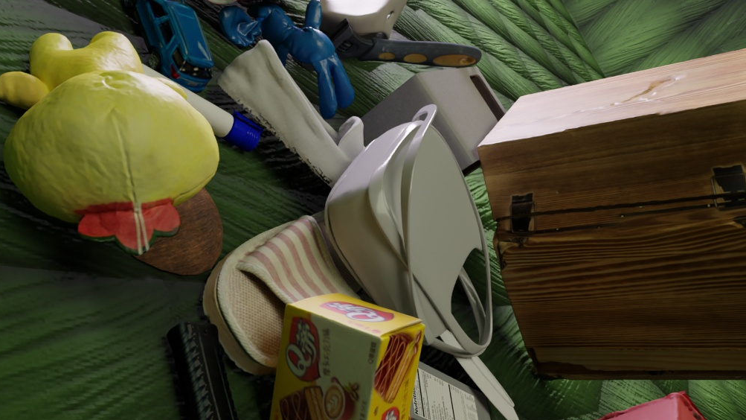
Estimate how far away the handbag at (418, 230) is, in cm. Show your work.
Edges: (385, 132), (478, 356)
Actual size across the line of sight ≈ 22.4 cm
Size in pixels = √((478 - 385)² + (356 - 132)²) = 243 px
Focal length ≈ 680 px
Depth = focal length · actual size / size in pixels = 680 · 22.4 / 243 = 62.7 cm
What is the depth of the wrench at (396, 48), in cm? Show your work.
Edges: (329, 33), (476, 64)
Actual size across the line of sight ≈ 18.5 cm
Size in pixels = √((476 - 329)² + (64 - 33)²) = 150 px
Depth = focal length · actual size / size in pixels = 680 · 18.5 / 150 = 83.9 cm
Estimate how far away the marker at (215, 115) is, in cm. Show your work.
Edges: (144, 70), (261, 135)
Actual size across the line of sight ≈ 11.6 cm
Size in pixels = √((261 - 144)² + (135 - 70)²) = 134 px
Depth = focal length · actual size / size in pixels = 680 · 11.6 / 134 = 58.9 cm
